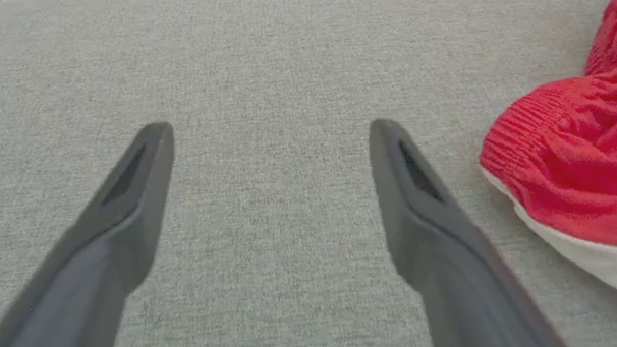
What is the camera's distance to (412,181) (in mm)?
94

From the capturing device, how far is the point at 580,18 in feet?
0.961

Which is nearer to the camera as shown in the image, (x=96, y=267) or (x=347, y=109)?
(x=96, y=267)

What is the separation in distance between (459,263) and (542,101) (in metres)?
0.136

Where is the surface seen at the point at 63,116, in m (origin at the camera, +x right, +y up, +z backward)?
(-0.128, 0.029, -0.246)

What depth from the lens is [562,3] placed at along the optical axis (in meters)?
0.306

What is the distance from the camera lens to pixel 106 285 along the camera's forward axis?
0.233 feet

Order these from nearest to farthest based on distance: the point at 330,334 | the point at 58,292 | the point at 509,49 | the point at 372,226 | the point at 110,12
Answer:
the point at 58,292 < the point at 330,334 < the point at 372,226 < the point at 509,49 < the point at 110,12

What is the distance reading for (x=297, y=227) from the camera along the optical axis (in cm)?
19.8

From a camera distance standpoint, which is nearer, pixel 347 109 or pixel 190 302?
pixel 190 302

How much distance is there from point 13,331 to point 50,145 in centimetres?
19.9

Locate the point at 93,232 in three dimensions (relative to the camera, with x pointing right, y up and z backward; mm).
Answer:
(-32, -9, -74)

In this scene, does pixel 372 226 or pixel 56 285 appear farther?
pixel 372 226

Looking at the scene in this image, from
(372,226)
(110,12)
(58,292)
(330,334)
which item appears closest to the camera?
(58,292)

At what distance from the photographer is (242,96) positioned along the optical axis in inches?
9.86

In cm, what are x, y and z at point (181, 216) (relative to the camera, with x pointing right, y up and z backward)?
(-5.2, -1.7, -20.2)

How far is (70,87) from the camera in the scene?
0.863ft

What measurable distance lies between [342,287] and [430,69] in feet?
0.434

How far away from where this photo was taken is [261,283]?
18.3cm

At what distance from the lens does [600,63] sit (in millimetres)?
234

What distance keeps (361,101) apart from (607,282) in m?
0.121

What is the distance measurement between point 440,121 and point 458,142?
0.050ft

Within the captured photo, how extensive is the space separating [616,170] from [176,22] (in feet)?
0.829
